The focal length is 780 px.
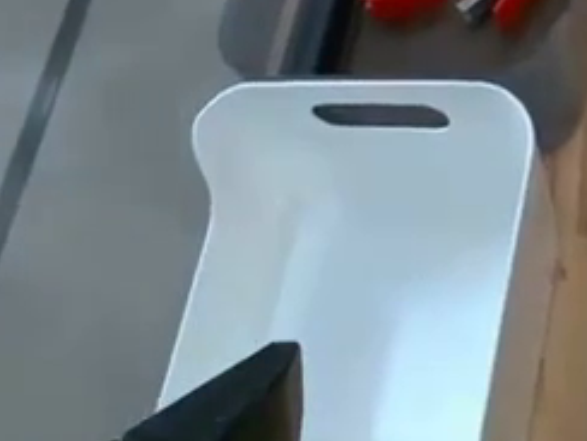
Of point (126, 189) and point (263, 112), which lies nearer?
point (263, 112)

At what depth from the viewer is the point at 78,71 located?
1920 millimetres

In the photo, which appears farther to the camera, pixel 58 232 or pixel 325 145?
pixel 58 232

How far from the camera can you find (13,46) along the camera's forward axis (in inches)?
82.07

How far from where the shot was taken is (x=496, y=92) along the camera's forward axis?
24.9cm

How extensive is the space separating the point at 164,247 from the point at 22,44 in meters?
0.80

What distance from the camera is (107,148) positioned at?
1.77m

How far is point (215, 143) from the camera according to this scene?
0.32 metres

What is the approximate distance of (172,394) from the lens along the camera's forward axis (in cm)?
30.5

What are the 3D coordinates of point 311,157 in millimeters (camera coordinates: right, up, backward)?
(9, 26, -332)

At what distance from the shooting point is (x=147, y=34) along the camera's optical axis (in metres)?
1.84

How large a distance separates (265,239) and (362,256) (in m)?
0.04

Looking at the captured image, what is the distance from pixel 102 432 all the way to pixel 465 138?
1.35m

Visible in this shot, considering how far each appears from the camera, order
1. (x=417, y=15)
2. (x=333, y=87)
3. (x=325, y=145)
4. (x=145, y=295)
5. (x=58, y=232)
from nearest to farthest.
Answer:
(x=333, y=87)
(x=325, y=145)
(x=417, y=15)
(x=145, y=295)
(x=58, y=232)

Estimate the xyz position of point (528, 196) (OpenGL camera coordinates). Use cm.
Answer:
(7.4, 0.8, -23.7)

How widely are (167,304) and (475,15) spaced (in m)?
1.24

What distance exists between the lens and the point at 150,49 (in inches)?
71.73

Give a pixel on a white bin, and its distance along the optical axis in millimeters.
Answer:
(362,278), 342 millimeters
